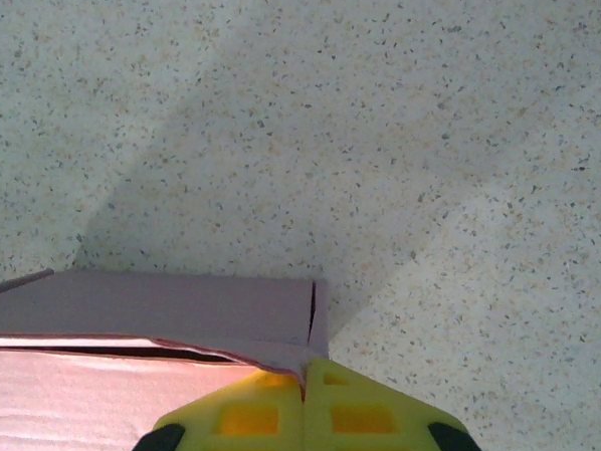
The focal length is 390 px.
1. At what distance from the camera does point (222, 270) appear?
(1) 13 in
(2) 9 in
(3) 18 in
2
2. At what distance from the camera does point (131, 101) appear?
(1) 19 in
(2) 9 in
2
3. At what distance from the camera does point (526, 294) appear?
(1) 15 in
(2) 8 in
2
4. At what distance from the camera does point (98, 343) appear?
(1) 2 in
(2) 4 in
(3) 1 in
2
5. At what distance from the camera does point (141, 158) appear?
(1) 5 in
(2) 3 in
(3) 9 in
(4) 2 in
3
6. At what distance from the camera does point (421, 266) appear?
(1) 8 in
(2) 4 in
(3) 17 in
1
